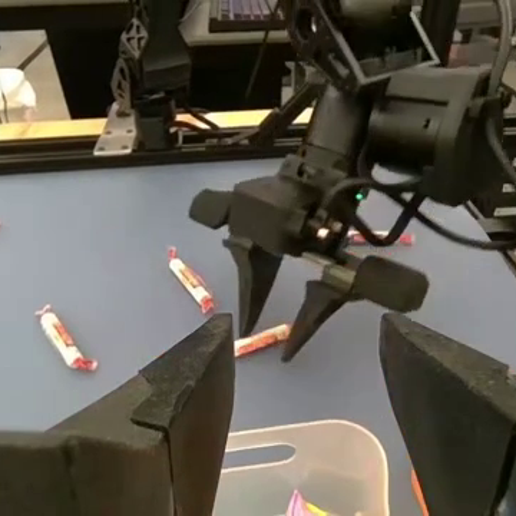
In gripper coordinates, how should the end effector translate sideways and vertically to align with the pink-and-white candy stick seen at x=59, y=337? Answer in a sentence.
It's 7.0 inches to the left and 5.1 inches down in the gripper's frame.
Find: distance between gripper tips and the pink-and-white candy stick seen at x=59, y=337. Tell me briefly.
approx 12.7 inches
